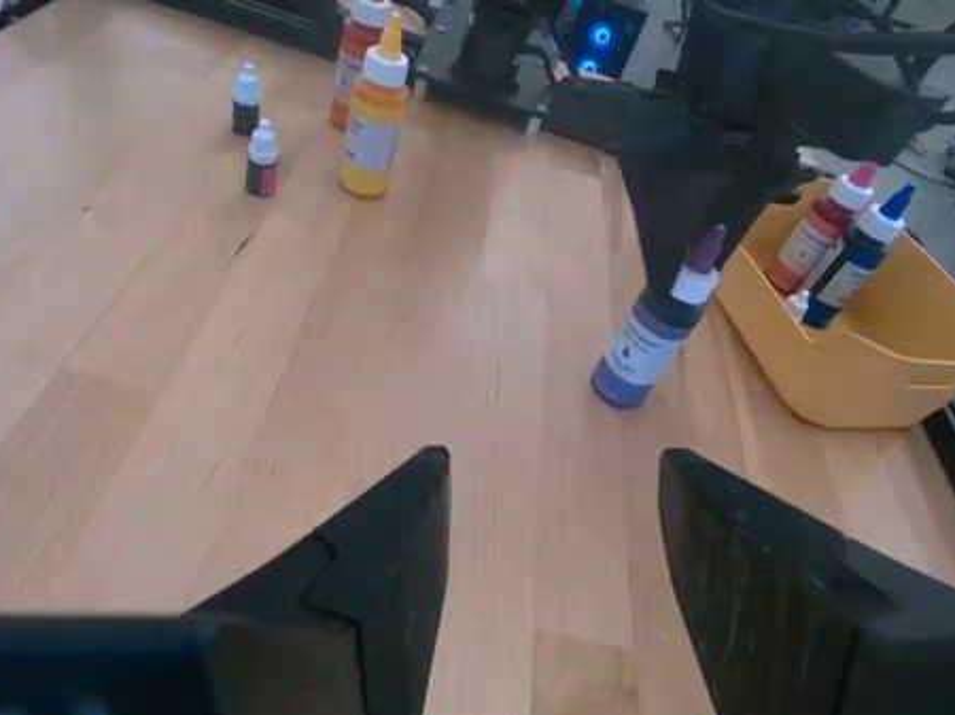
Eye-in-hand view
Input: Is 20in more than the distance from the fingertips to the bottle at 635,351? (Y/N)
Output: Y
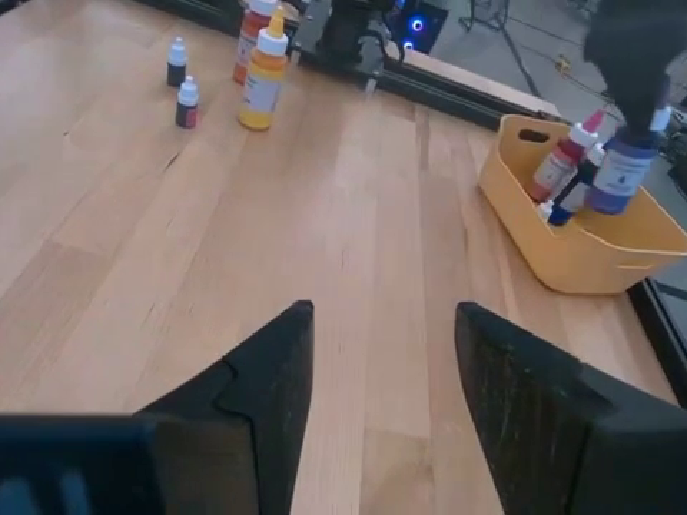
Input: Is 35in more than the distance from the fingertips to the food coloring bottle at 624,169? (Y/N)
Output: Y
